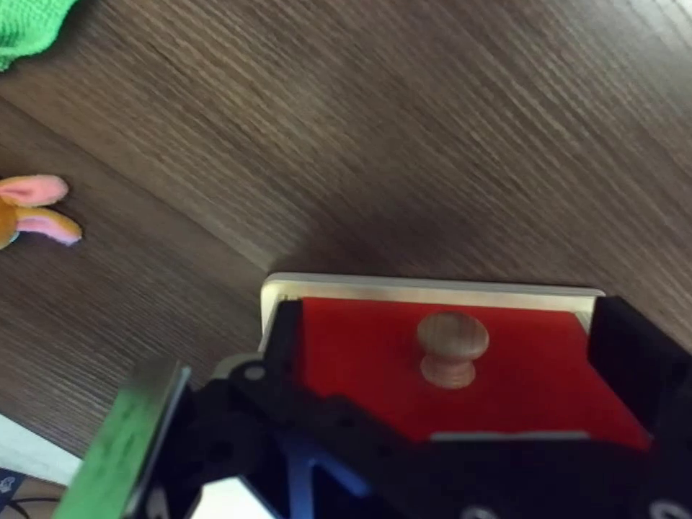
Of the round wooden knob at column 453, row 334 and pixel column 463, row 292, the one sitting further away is pixel column 463, row 292.
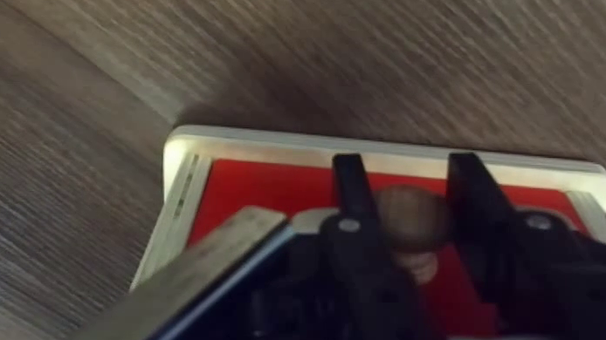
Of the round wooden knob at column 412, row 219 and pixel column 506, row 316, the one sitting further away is the round wooden knob at column 412, row 219.
